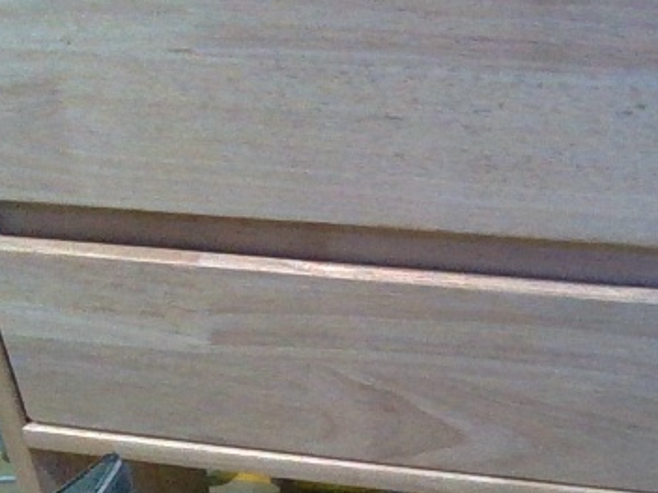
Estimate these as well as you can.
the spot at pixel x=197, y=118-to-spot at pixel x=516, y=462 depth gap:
57 mm
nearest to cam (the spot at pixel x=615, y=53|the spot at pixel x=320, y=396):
The spot at pixel x=615, y=53
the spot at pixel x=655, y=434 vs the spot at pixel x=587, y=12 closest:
The spot at pixel x=587, y=12
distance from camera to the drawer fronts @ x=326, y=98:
350 mm
